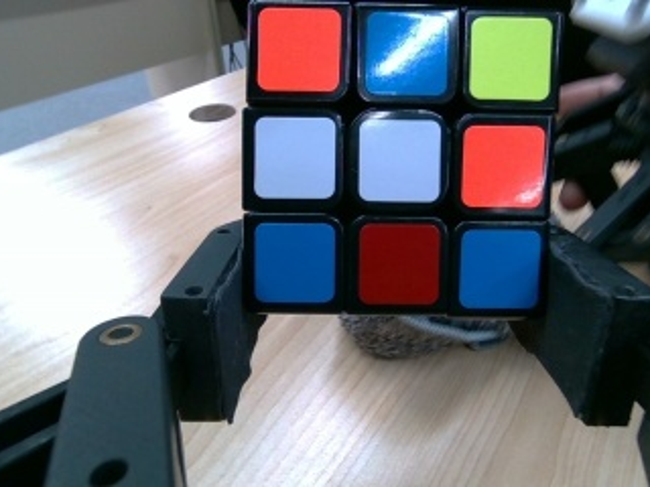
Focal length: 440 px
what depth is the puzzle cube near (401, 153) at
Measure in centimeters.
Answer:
about 8.5 centimeters
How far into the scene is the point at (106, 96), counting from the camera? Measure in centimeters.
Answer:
about 194.4 centimeters
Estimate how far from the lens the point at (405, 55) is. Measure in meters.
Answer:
about 0.083 meters
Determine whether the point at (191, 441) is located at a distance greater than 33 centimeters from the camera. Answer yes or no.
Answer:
no
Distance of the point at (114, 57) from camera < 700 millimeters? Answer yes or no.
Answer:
no
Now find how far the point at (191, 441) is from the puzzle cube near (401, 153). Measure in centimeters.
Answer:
about 16.2 centimeters
